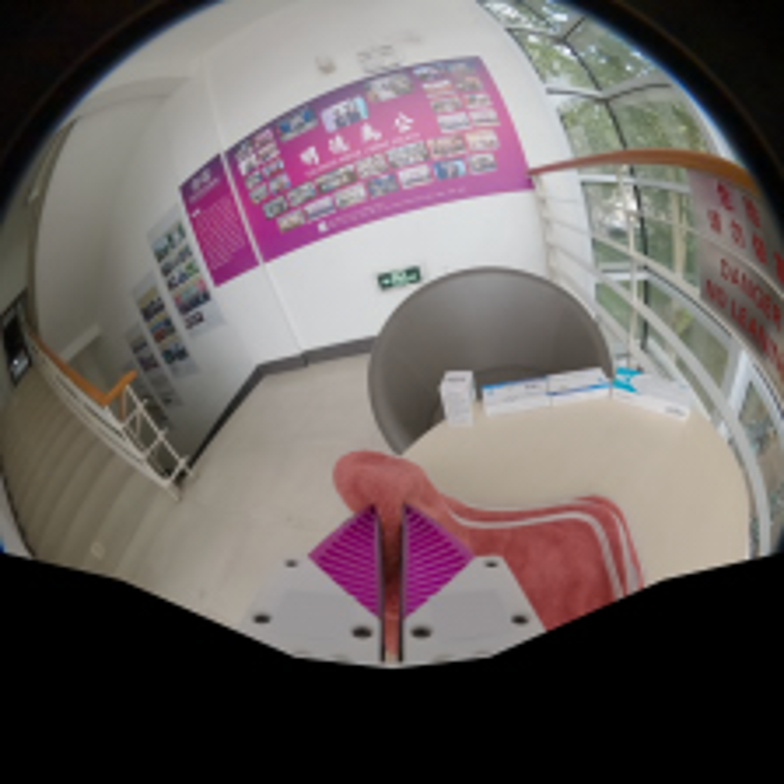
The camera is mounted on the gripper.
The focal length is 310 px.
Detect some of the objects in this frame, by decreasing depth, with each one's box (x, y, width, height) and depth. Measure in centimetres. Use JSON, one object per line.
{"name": "purple wall poster", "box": [133, 273, 63, 105], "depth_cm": 294.3}
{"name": "purple wall poster", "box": [147, 206, 77, 130], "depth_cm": 262.5}
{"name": "green exit sign", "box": [378, 266, 46, 24], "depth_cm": 223.0}
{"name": "purple wall poster", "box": [182, 158, 77, 129], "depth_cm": 199.7}
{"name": "gray round chair", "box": [368, 266, 244, 189], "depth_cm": 101.7}
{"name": "small white box", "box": [483, 378, 67, 38], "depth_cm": 45.3}
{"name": "small white box", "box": [441, 371, 35, 56], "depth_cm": 44.8}
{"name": "small white box", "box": [546, 368, 66, 38], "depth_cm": 41.9}

